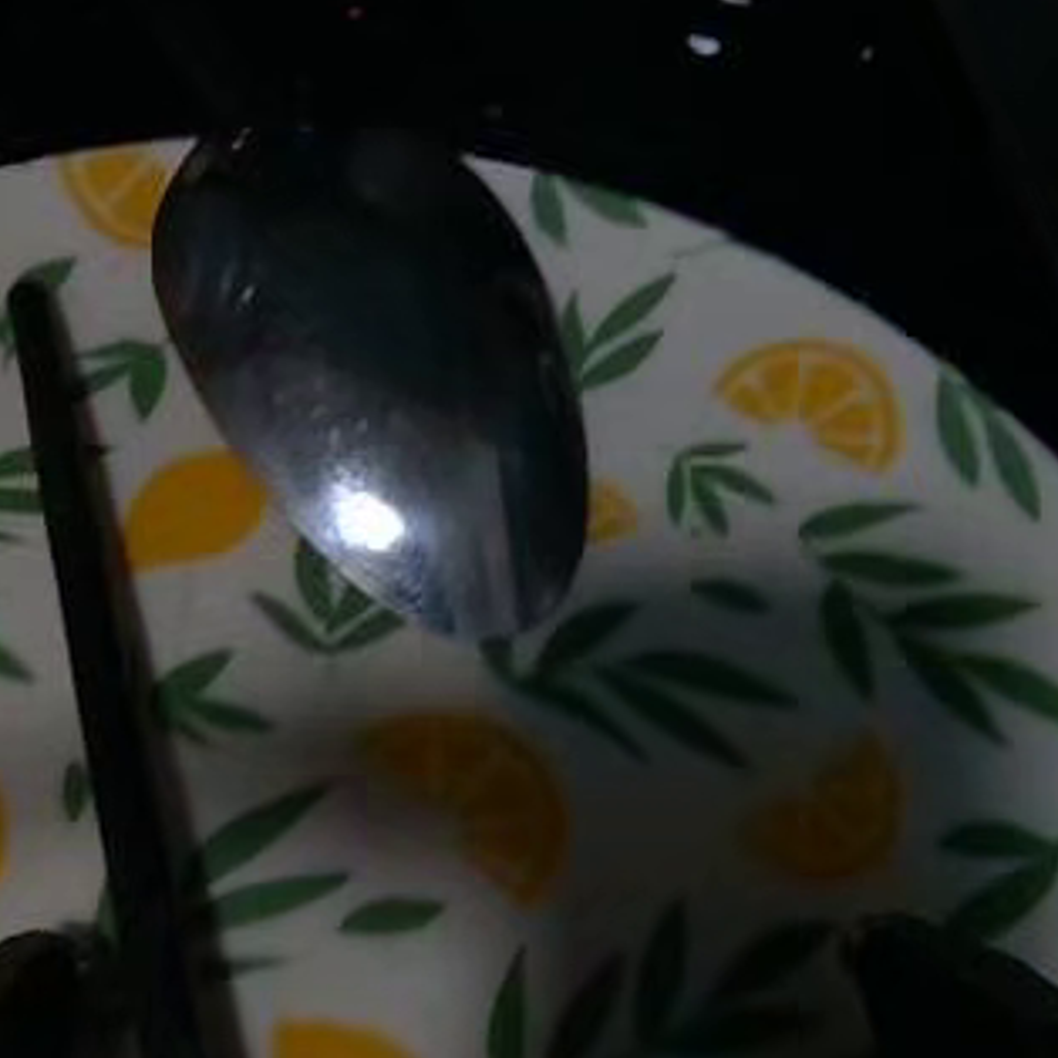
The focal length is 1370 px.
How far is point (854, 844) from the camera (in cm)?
12.4
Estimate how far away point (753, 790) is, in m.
0.12
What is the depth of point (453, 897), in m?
0.12
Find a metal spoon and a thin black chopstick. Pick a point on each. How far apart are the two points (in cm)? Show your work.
Metal spoon: at (368, 368), depth ≈ 13.6 cm
Thin black chopstick: at (170, 1032), depth ≈ 10.2 cm
Difference across the image ≈ 6.0 cm
Depth difference = 13.6 - 10.2 = 3.4 cm
Distance = sqrt(difference across the image^2 + depth difference^2) = sqrt(6.0^2 + 3.4^2) = 6.9 cm
